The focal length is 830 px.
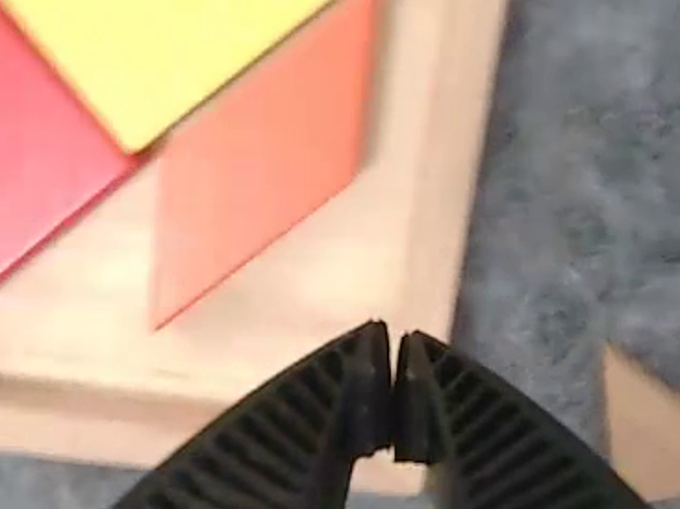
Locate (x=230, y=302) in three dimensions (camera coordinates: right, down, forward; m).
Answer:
(-0.022, 0.010, 0.175)

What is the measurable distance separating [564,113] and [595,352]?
0.051 m

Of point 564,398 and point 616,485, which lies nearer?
point 616,485

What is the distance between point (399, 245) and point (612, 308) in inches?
1.81

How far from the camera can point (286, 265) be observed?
172 millimetres

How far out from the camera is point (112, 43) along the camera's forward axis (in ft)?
0.524

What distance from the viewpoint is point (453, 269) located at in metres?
0.167

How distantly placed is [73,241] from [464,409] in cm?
9.6

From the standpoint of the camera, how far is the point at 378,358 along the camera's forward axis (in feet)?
0.413

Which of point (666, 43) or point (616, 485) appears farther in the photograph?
point (666, 43)

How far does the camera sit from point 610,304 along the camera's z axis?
0.167 m

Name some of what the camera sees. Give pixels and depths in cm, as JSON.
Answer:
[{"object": "small tan triangle", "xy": [673, 432], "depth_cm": 16.6}]

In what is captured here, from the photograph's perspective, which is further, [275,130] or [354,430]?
[275,130]

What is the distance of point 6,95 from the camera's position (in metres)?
0.165

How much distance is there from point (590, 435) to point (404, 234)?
0.195ft

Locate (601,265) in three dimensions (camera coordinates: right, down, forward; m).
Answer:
(0.053, 0.002, 0.165)

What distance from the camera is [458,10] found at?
0.506ft

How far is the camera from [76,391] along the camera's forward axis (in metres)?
0.184
